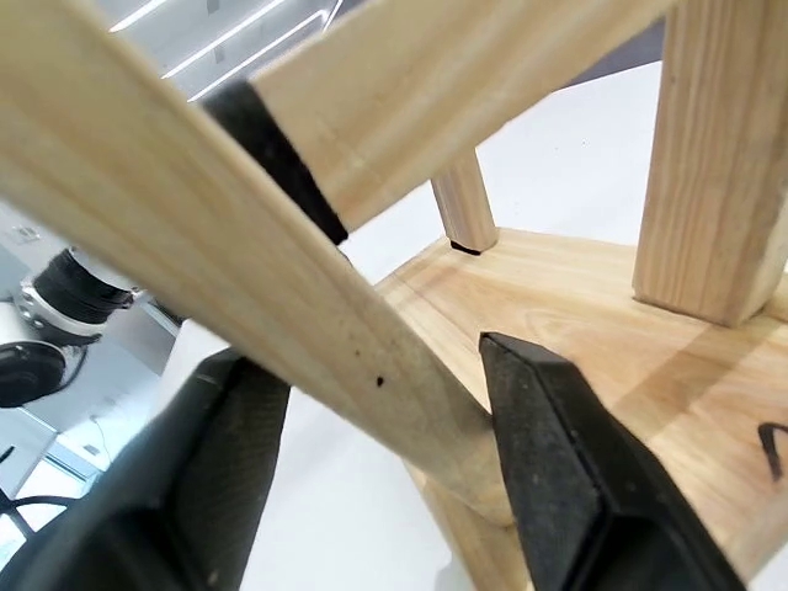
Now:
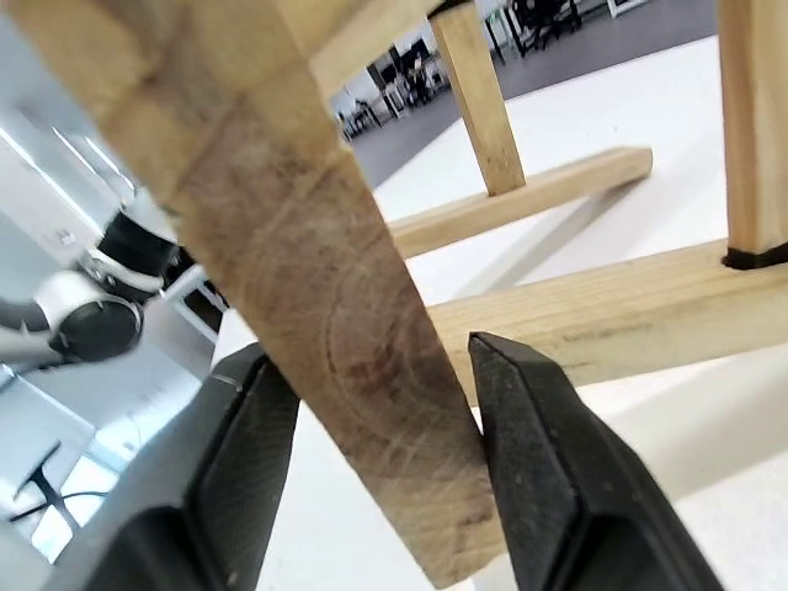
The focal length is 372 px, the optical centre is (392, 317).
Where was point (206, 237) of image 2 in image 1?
moved
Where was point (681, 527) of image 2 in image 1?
on the gripper
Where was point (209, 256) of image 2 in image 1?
moved
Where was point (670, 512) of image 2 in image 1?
on the gripper
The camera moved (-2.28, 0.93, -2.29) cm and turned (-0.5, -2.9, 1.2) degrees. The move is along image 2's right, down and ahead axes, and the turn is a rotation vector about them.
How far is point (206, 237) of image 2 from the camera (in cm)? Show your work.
Same point in image 1: it moved, so can't triangulate
Estimated depth ≈ 6.4 cm
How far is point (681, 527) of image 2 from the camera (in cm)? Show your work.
Same point in image 1: it moves with the camera, so can't triangulate
Estimated depth ≈ 5.1 cm
